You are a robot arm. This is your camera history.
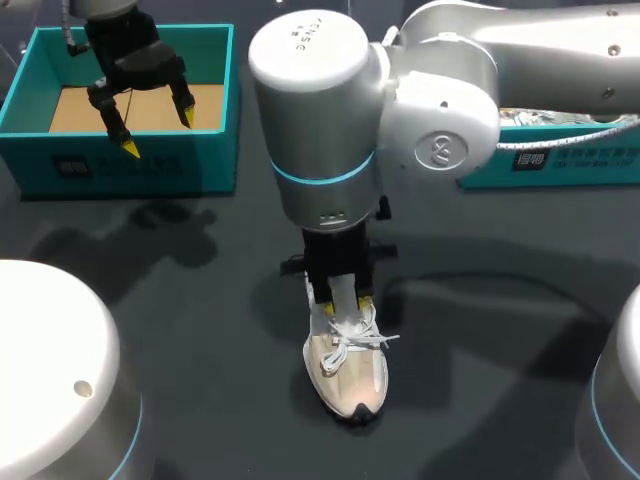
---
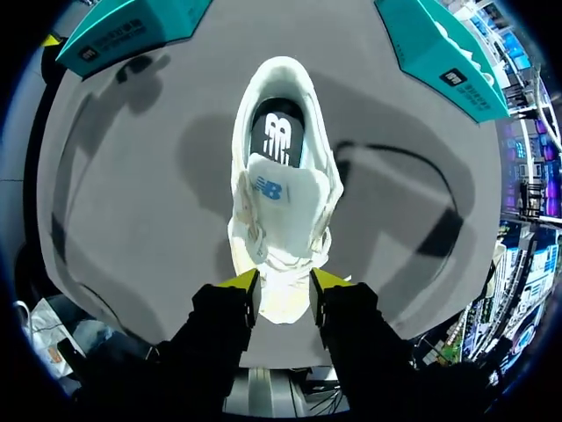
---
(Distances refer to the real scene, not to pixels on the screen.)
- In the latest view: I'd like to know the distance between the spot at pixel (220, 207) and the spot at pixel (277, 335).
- They're about 22.7 cm apart.
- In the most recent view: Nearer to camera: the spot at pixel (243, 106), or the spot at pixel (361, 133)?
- Going with the spot at pixel (243, 106).
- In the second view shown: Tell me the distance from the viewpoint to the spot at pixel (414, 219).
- Its depth is about 26.8 cm.
